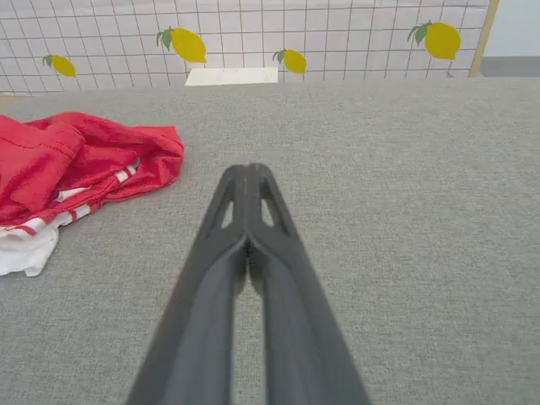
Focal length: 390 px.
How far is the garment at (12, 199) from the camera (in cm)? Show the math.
True size ≈ 11.3 cm
Endpoints: (7, 275), (19, 121)
Size in the image = sqrt((19 - 7)^2 + (275 - 121)^2) = 154 px
Distance from the camera = focal length * true size / size in the image = 390 * 11.3 / 154 = 28.6 cm
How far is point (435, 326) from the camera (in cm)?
21.0
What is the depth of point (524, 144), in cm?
32.4
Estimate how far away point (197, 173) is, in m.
0.323
